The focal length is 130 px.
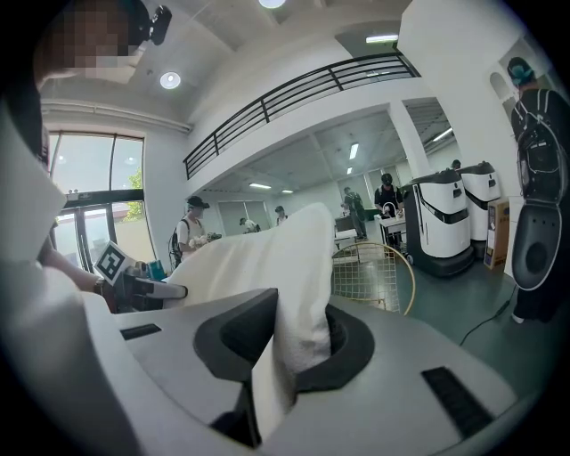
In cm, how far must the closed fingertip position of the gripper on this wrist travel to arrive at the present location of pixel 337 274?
209.4

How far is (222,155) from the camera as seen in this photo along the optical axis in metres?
2.729

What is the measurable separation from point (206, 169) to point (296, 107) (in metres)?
2.580

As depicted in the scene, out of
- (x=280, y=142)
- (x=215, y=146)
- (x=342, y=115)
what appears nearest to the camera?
(x=342, y=115)

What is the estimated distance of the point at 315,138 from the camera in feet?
8.099

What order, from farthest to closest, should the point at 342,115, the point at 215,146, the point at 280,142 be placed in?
the point at 215,146, the point at 280,142, the point at 342,115

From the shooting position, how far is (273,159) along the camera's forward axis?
3424 mm

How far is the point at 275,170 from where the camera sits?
168.16 inches

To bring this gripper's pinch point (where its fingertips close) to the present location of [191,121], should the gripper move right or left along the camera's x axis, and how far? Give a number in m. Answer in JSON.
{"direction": "left", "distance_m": 3.194}

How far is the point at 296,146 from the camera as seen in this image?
296.8cm

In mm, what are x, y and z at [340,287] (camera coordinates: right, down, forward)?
(673, 790, 1552)

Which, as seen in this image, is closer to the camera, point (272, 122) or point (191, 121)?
point (272, 122)

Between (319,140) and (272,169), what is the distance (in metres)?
1.764

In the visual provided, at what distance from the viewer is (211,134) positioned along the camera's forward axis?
2951 mm

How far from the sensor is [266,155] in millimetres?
3066

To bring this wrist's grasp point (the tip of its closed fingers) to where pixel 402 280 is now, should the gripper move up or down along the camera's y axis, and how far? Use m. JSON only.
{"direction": "down", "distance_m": 0.560}

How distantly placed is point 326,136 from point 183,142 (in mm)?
4639

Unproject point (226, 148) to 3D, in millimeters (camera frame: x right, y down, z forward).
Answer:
(-1508, -1902, 2923)

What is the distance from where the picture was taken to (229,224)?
516.0 centimetres

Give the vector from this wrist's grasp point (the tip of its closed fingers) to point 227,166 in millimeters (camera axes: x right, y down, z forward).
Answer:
(-1323, -1340, 2614)

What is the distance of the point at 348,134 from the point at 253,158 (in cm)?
236.9

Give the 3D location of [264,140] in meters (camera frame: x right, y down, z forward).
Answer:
(-0.419, -1.579, 2.259)

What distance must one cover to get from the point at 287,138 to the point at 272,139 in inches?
11.13

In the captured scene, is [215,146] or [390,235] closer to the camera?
[390,235]

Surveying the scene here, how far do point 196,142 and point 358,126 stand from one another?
15.065 feet

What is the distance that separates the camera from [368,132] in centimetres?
273.5

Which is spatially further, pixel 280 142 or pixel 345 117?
pixel 280 142
